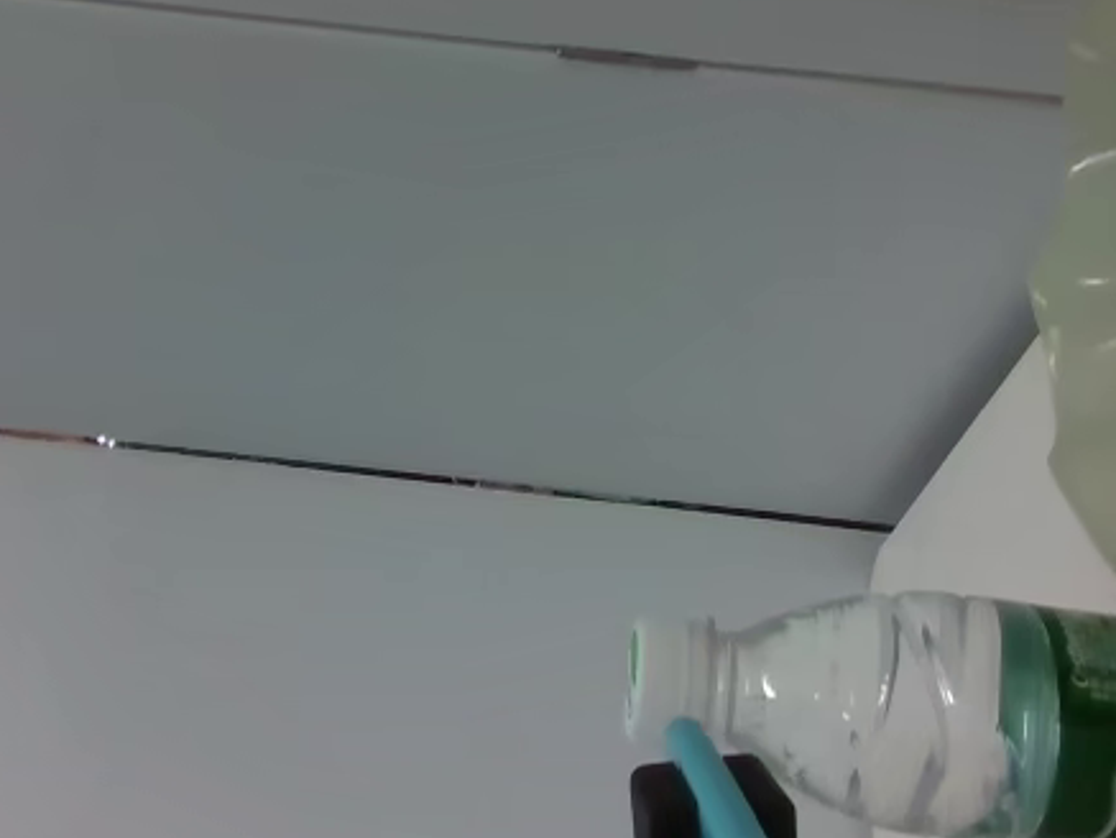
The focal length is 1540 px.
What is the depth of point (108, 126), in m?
0.609
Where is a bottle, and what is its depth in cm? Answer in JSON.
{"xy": [938, 739], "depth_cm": 36.4}
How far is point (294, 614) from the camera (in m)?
0.856
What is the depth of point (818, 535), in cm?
88.0
